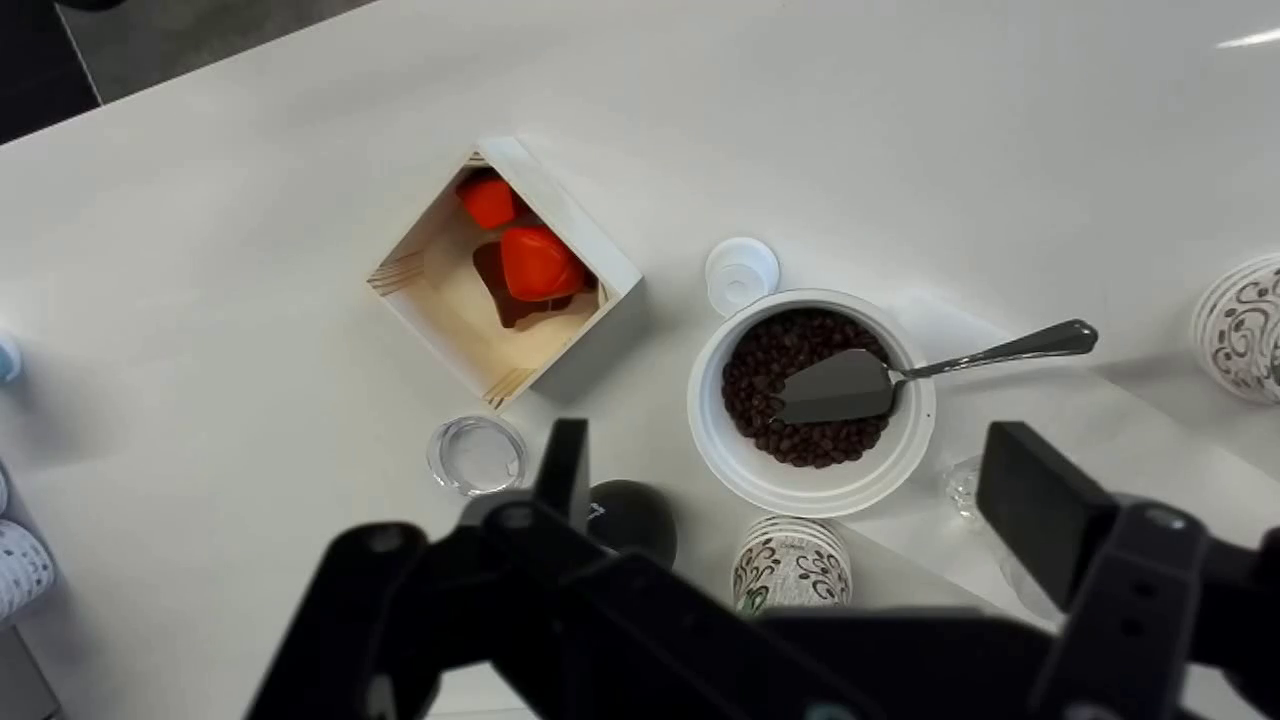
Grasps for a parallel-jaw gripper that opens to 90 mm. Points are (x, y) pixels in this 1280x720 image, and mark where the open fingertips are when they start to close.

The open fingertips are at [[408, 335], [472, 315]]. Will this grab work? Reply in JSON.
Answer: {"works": true}

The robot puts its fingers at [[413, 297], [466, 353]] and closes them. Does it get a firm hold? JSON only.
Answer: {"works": false, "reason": "too_narrow"}

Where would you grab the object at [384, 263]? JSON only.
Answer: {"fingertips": [[419, 180], [472, 233]]}

